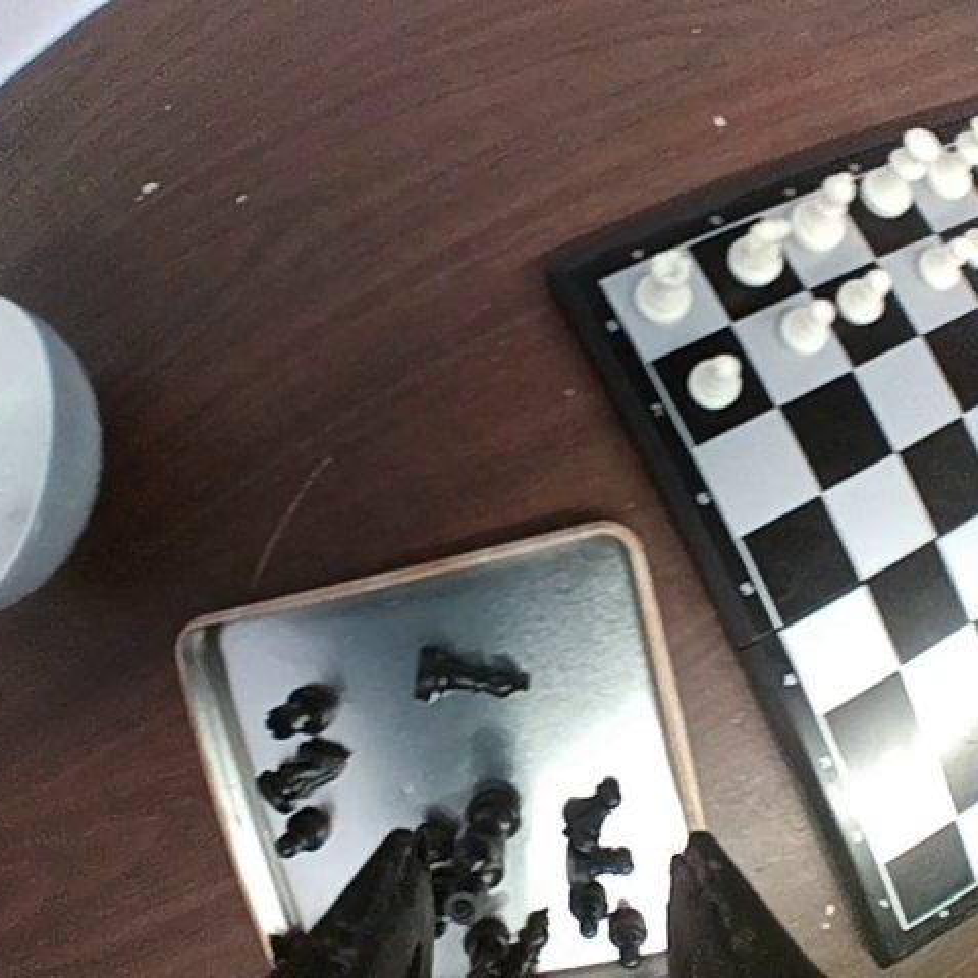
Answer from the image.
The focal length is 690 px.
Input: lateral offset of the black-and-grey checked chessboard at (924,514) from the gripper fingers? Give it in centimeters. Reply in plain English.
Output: 13 centimetres right.
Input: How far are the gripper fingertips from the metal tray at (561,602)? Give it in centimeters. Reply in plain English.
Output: 14 centimetres away.
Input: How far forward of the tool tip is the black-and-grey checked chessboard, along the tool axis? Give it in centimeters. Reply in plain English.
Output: Roughly 13 centimetres ahead of the tips.
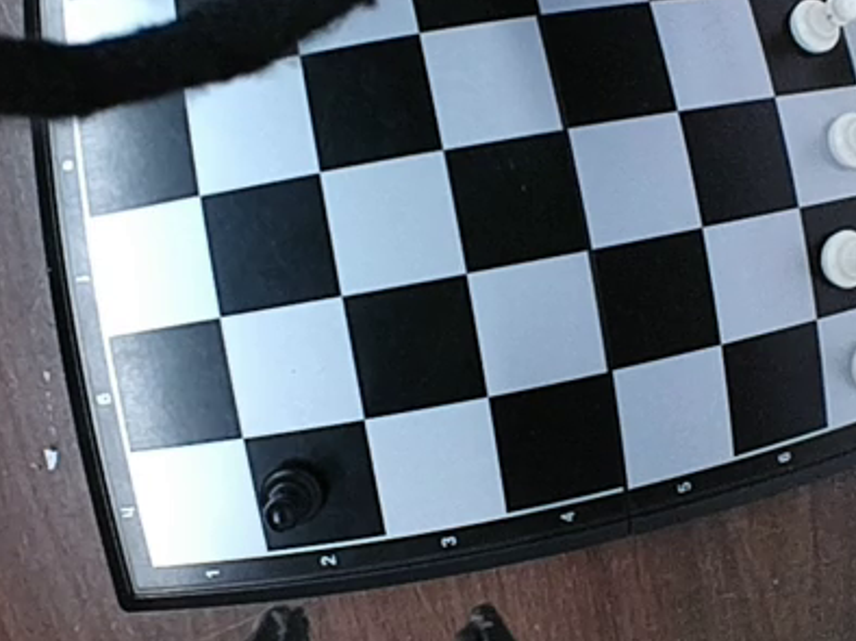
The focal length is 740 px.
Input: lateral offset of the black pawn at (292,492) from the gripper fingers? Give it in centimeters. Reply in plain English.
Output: 2 centimetres left.
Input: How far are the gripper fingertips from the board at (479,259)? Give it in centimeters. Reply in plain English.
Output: 11 centimetres away.
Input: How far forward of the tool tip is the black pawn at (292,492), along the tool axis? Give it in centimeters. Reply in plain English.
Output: Roughly 7 centimetres ahead of the tips.
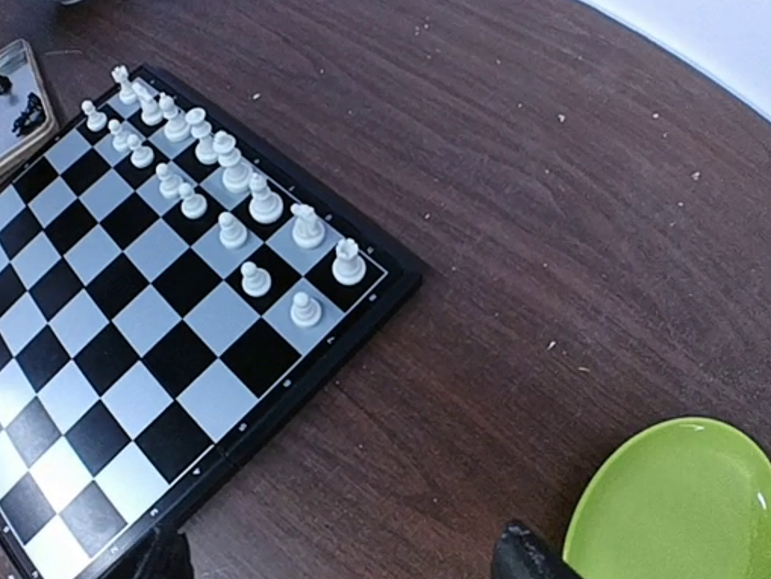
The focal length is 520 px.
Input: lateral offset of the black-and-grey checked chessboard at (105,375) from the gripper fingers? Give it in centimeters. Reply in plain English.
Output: 13 centimetres left.
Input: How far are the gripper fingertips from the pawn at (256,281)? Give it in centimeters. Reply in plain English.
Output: 19 centimetres away.
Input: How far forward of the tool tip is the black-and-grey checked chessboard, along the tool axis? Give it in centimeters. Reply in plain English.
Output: Roughly 16 centimetres ahead of the tips.
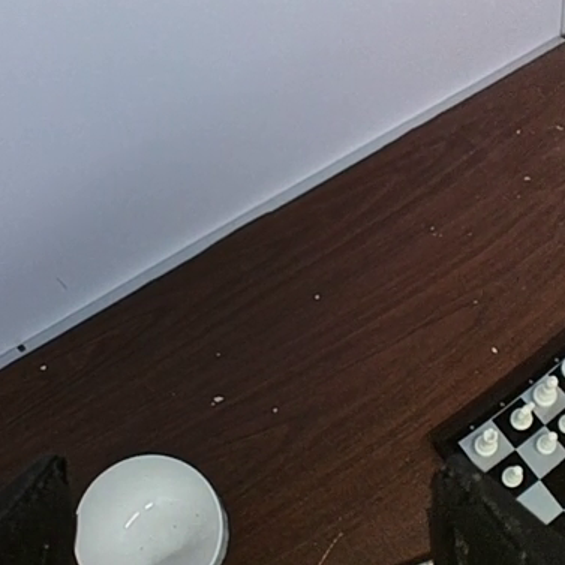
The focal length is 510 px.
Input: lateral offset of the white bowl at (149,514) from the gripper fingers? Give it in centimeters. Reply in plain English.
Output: 8 centimetres left.
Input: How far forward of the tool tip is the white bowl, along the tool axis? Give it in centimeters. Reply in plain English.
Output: Roughly 16 centimetres ahead of the tips.
